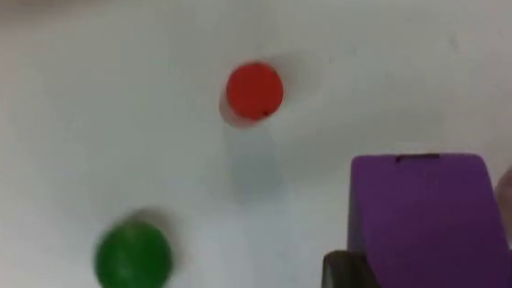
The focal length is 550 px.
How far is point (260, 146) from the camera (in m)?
0.337
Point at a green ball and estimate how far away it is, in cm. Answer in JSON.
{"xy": [132, 261], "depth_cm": 29.3}
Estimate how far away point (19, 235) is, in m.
0.328
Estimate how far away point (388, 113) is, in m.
0.342
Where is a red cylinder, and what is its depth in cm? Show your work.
Pixel: (253, 90)
Endpoints: (226, 100), (282, 81)
Size in the image = √((282 − 226)² + (100 − 81)²) = 59 px
True size ≈ 3.0 cm
Depth = focal length × true size / size in the image = 550 × 3.0 / 59 = 28.0 cm
